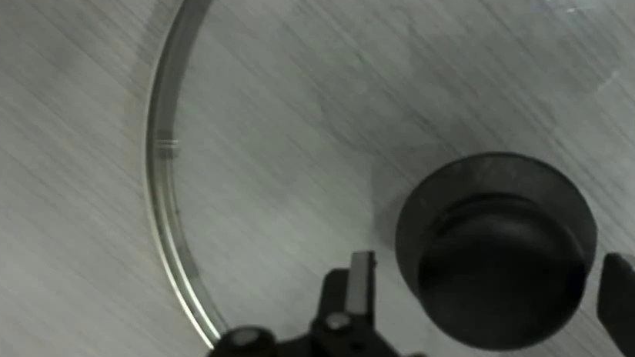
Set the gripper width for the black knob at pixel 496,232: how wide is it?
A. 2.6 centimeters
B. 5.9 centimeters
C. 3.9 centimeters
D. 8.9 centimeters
B
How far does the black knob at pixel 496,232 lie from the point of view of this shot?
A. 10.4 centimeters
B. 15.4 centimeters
B
